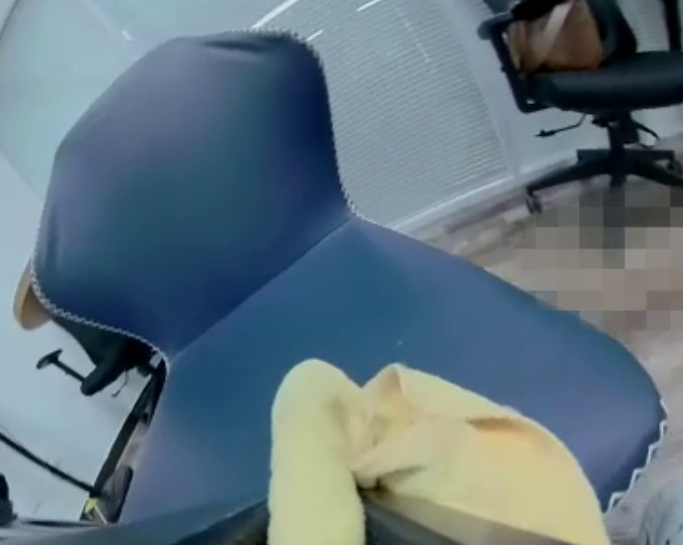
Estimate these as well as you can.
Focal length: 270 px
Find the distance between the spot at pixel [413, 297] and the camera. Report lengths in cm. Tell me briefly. Approximately 19.1 cm.
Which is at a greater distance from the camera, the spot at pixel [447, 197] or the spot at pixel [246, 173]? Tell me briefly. The spot at pixel [447, 197], by depth.
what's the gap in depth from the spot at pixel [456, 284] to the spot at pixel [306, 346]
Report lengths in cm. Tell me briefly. Roughly 3.3 cm farther from the camera.
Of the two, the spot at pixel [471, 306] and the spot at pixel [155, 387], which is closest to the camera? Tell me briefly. the spot at pixel [471, 306]
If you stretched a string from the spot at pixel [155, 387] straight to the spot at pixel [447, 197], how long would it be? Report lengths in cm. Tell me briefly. Somewhere around 173.6 cm.
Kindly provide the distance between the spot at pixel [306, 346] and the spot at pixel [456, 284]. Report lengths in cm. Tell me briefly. roughly 12.2 cm
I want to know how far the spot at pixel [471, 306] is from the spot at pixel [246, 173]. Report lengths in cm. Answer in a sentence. It comes to 29.5 cm.
